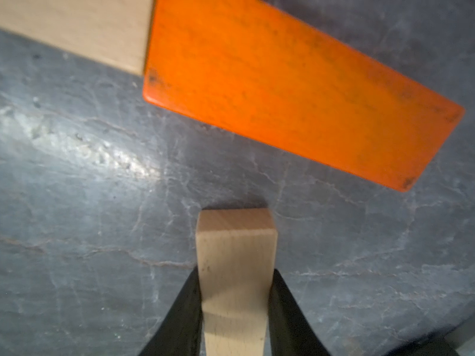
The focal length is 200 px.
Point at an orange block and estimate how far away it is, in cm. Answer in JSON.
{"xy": [294, 92], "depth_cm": 5.5}
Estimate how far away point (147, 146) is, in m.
0.07
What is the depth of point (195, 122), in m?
0.07
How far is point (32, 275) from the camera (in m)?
0.09
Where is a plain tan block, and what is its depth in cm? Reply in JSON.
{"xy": [236, 240], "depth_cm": 7.4}
